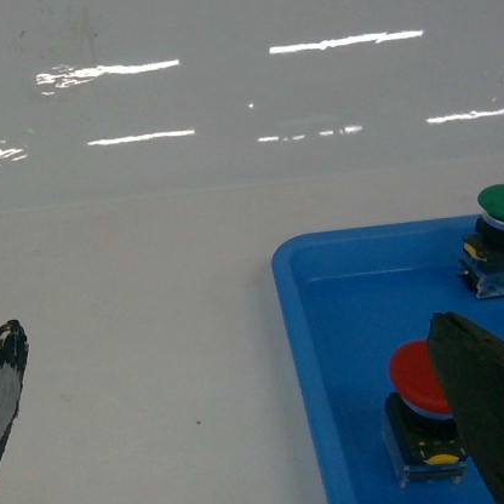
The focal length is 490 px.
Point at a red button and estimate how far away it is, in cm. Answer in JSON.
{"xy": [421, 378], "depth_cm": 21.4}
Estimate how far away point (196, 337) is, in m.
0.35
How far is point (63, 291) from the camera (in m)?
0.42
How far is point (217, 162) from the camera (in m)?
0.53
